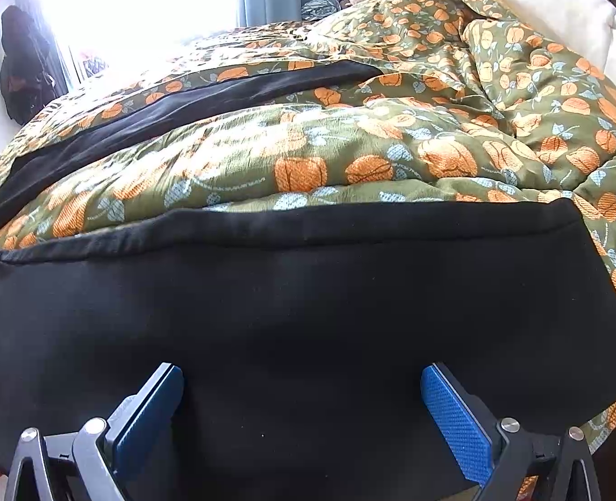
1. the depth at the quilt seen at (432, 123) in inches?
8.8
2. I'd like the distance from the camera to pixel (454, 488). (in inches)
2.6
3. distance from camera to pixel (463, 340) in inches?
3.9
4. Depth check: is pixel (103, 216) in front of pixel (261, 442) from the camera's point of view?
no
5. What distance is pixel (258, 430) from the camera at in inches?
3.4
